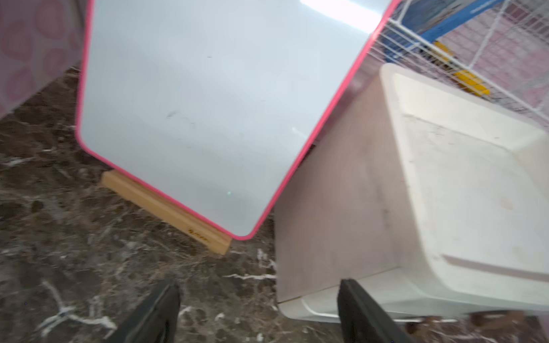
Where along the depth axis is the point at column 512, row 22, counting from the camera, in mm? About 360 mm.
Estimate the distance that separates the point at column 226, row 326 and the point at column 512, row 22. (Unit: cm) About 59.1 cm.
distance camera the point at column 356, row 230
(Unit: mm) About 215 mm.
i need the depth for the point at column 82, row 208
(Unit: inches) About 11.9 in.
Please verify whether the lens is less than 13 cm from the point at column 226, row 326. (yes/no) No.
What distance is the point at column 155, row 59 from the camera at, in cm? About 23.2 cm.
